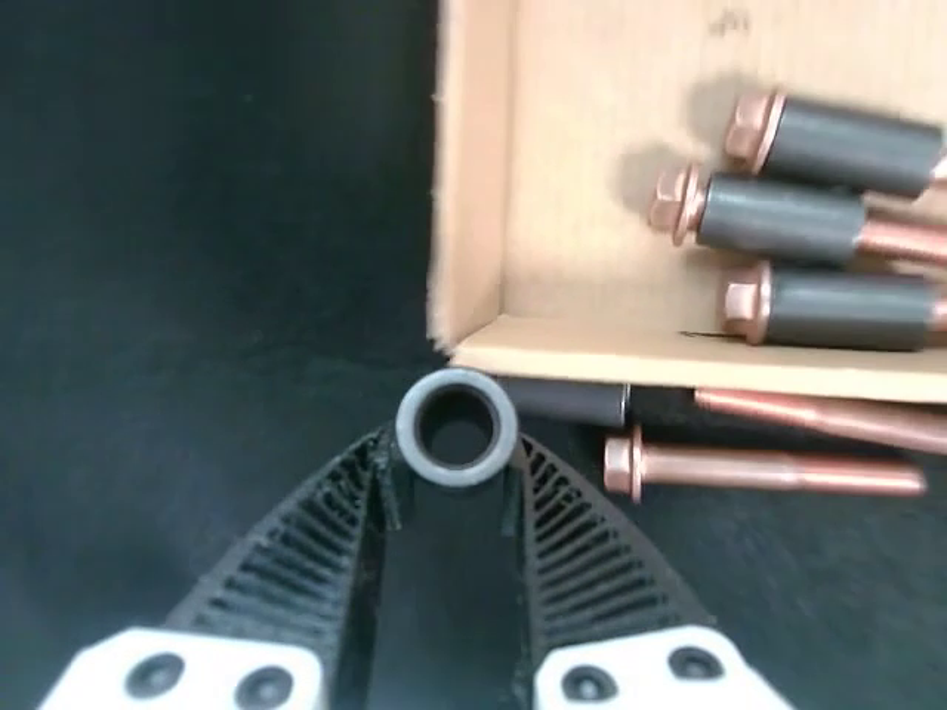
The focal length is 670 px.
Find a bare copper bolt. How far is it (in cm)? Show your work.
Position in the image: (771, 475)
Opposite edges: (604, 465), (876, 459)
Apparent size = √((876 - 604)² + (465 - 459)²) = 272 px
True size ≈ 7.2 cm
Depth = focal length · true size / apparent size = 670 · 7.2 / 272 = 17.7 cm
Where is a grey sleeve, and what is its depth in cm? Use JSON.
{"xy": [459, 425], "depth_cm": 12.5}
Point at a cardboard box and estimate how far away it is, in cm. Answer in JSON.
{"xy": [471, 179], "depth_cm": 16.8}
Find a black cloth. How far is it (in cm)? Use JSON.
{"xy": [191, 222], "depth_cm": 22.8}
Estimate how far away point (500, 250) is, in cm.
19.2
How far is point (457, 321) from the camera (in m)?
0.169
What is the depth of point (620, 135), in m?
0.183
